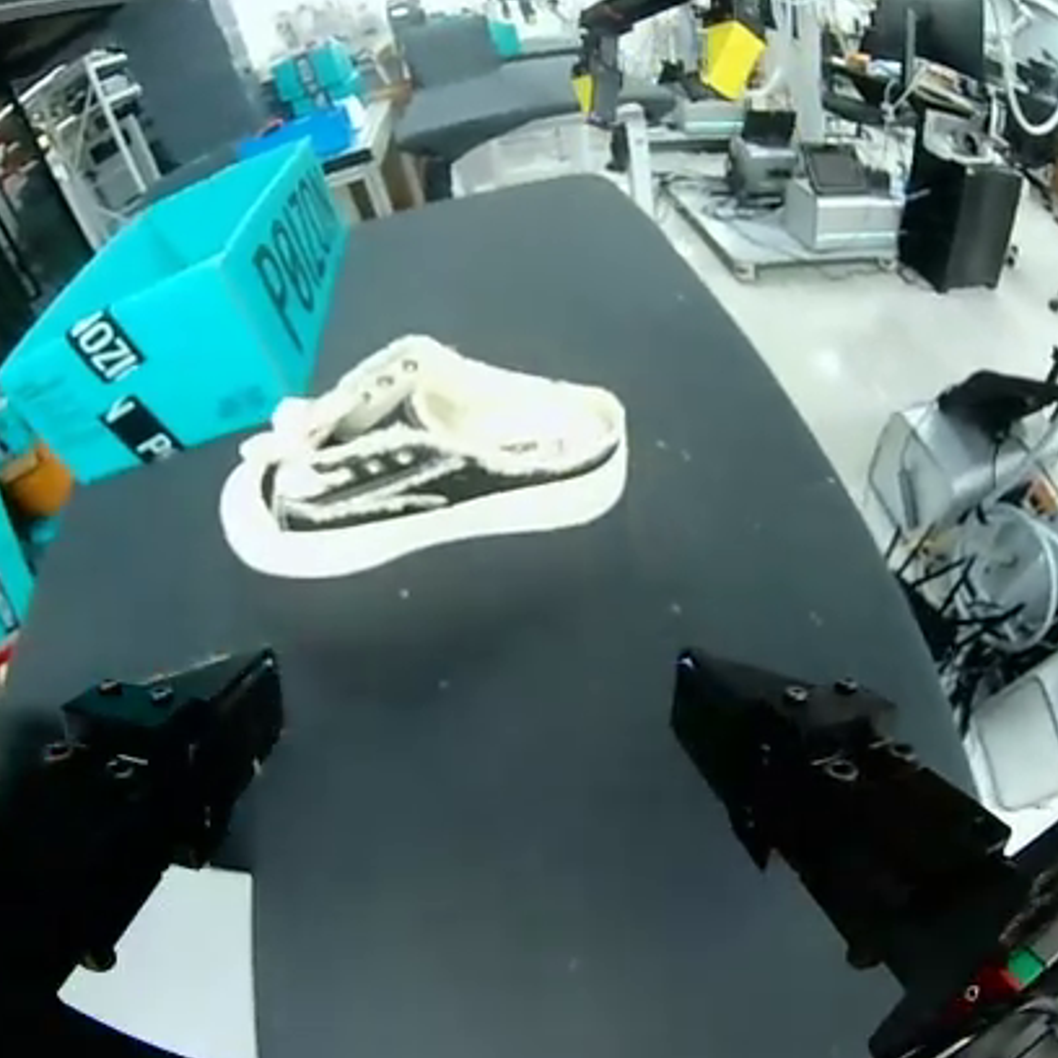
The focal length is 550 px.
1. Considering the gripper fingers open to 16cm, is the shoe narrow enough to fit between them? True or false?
True.
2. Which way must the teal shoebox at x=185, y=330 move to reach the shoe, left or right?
Right.
